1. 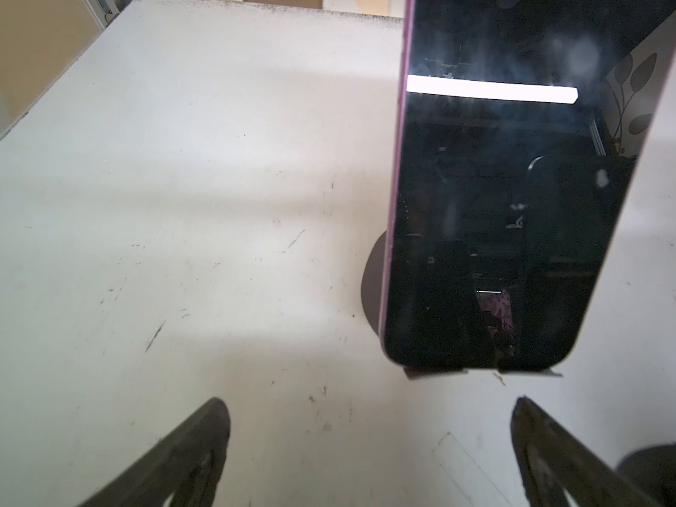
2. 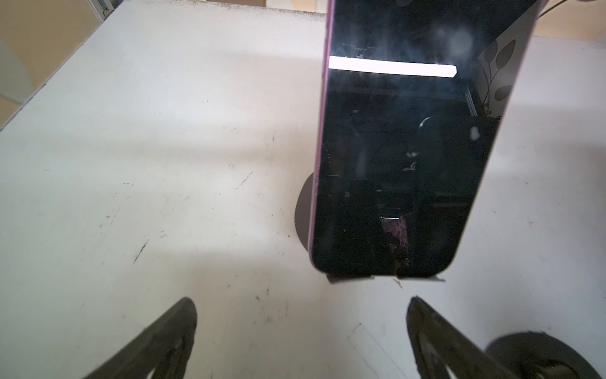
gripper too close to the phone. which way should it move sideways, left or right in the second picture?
left
